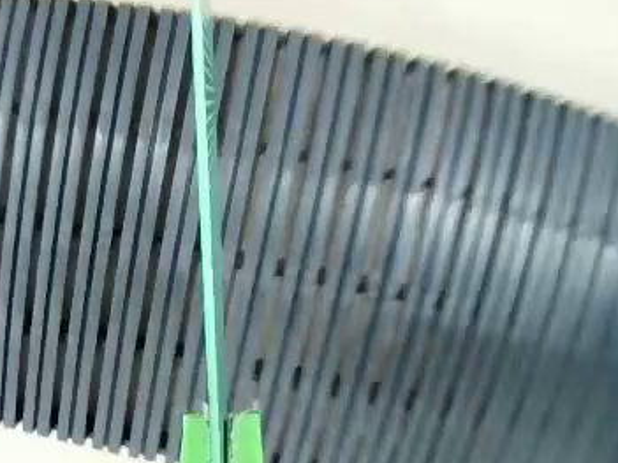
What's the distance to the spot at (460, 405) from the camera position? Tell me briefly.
The camera is separated from the spot at (460, 405) by 249 millimetres.
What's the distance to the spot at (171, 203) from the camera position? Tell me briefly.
The camera is separated from the spot at (171, 203) by 231 millimetres.
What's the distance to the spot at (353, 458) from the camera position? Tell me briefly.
The camera is separated from the spot at (353, 458) by 252 millimetres.
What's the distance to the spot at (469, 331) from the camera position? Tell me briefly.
The camera is separated from the spot at (469, 331) by 246 millimetres.
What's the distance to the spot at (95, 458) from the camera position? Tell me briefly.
The camera is separated from the spot at (95, 458) by 259 millimetres.
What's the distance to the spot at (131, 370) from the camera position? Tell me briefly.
The camera is separated from the spot at (131, 370) by 239 millimetres.
